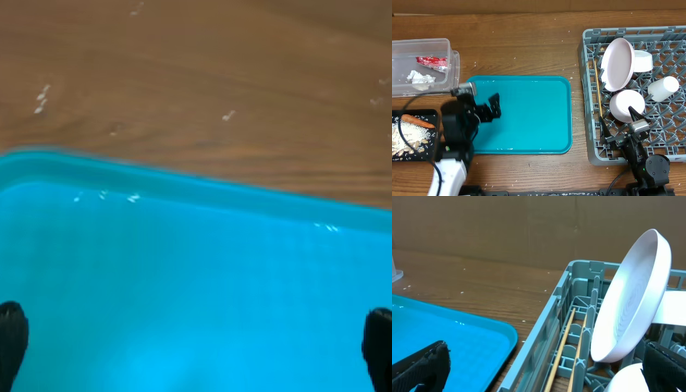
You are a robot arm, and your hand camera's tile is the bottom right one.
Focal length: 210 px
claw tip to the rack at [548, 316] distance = 17.7 cm
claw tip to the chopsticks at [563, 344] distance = 23.9 cm
